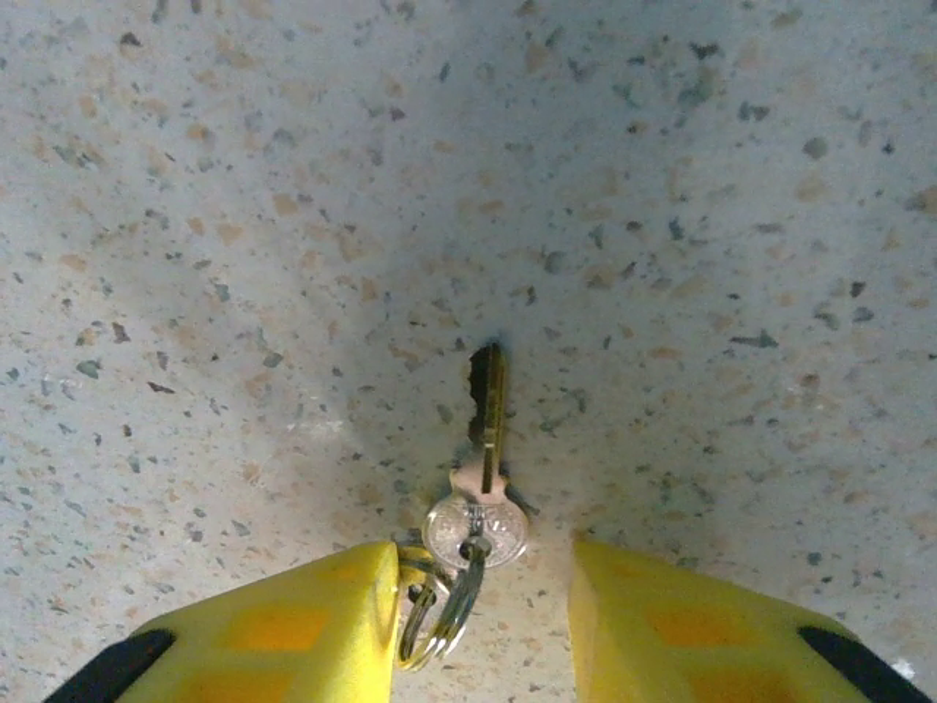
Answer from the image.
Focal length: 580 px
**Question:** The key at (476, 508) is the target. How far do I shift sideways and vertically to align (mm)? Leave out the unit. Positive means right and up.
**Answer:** (+0, +12)

